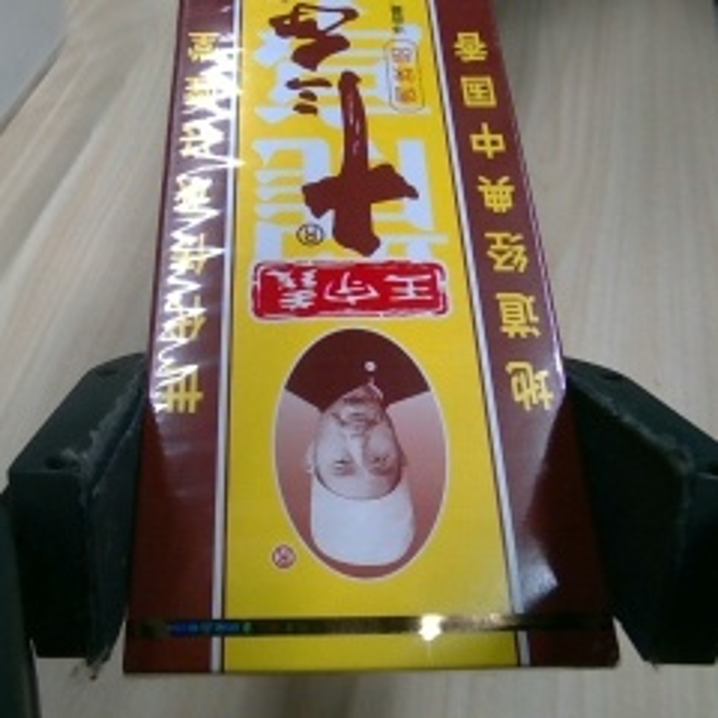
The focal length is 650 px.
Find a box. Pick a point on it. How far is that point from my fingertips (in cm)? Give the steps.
Where the fingertips would meet: at (348, 402), depth ≈ 11.4 cm
Box: at (366, 525), depth ≈ 7.4 cm
Ahead = object depth - fingertip depth = 7.4 - 11.4 = -4.0 cm
Right of the fingertips ≈ -0.1 cm
Down from the fingertips ≈ 1.1 cm
Straight-line distance = √(ahead² + right² + down²) = √((-4.0)² + (-0.1)² + 1.1²) = 4.1 cm
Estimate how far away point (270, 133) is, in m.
0.098
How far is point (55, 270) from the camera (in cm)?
19.8
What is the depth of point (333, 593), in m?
0.071
